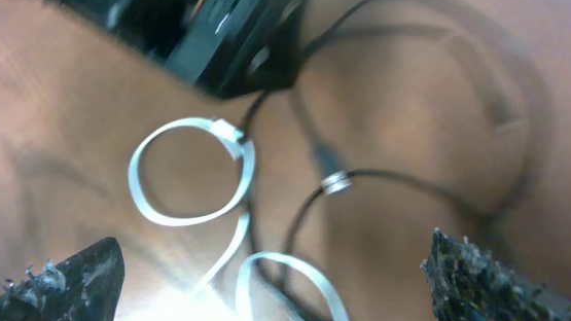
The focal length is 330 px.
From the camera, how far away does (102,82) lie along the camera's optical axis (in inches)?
11.98

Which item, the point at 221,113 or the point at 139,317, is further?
the point at 221,113

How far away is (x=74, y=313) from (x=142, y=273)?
18.2cm

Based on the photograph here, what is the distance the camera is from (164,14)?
0.312 feet

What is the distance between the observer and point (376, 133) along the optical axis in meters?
0.276

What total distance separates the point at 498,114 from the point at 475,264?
239 millimetres

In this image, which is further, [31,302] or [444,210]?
[444,210]

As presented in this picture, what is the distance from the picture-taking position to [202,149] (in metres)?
0.277

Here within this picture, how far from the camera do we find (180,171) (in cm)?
27.2

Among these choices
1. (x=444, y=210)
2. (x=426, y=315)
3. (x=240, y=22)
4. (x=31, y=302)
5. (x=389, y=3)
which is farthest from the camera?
(x=389, y=3)

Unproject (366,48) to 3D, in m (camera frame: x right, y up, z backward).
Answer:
(0.074, 0.102, -0.305)

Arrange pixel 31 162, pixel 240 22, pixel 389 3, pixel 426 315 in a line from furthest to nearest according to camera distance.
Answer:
1. pixel 389 3
2. pixel 31 162
3. pixel 426 315
4. pixel 240 22

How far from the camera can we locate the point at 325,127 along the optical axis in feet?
0.919

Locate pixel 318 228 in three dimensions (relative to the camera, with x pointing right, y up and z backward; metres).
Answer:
(0.024, -0.051, -0.252)

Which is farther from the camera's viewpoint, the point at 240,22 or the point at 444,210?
the point at 444,210

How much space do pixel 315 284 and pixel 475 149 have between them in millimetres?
163

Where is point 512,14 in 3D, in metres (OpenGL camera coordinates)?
(0.208, 0.134, -0.311)

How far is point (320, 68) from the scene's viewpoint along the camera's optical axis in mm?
300

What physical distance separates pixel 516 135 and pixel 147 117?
1.006ft

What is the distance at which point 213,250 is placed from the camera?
9.82 inches

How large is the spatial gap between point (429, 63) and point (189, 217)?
24.3 cm

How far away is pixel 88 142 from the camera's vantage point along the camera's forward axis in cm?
28.4

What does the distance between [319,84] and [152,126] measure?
0.151 metres
